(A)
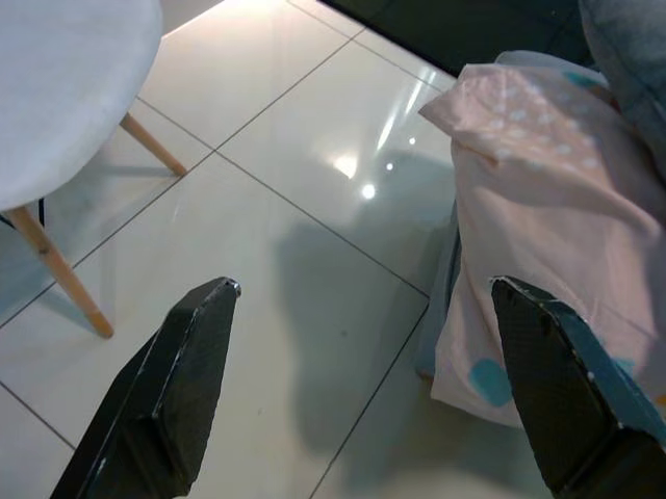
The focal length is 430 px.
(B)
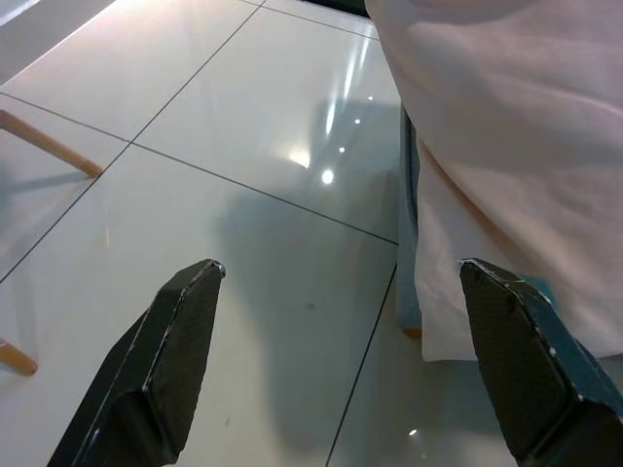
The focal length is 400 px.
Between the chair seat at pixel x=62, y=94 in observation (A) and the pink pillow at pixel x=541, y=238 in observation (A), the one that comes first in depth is the pink pillow.
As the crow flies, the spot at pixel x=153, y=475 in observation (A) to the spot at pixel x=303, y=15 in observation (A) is 1434 millimetres.
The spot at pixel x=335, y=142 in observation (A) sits 1054 millimetres from the camera.
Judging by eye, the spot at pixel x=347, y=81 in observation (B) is 950 millimetres from the camera.
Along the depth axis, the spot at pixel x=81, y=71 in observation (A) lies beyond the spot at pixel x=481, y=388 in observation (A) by 93 millimetres.
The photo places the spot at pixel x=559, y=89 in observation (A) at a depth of 453 millimetres.
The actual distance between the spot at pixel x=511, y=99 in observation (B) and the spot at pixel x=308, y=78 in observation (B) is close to 787 millimetres.
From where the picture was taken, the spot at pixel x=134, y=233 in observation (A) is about 853 millimetres away.
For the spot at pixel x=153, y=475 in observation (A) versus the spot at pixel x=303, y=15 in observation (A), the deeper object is the spot at pixel x=303, y=15 in observation (A).
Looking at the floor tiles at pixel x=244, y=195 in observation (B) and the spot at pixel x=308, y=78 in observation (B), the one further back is the spot at pixel x=308, y=78 in observation (B).
